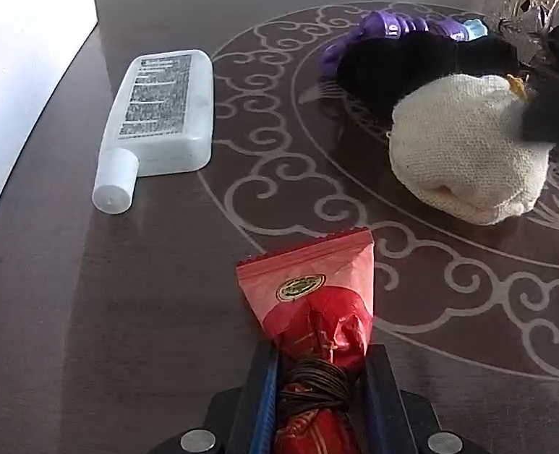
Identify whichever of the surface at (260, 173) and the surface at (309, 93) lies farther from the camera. It would be the surface at (309, 93).
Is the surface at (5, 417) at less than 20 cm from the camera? yes
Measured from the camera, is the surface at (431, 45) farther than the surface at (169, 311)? yes
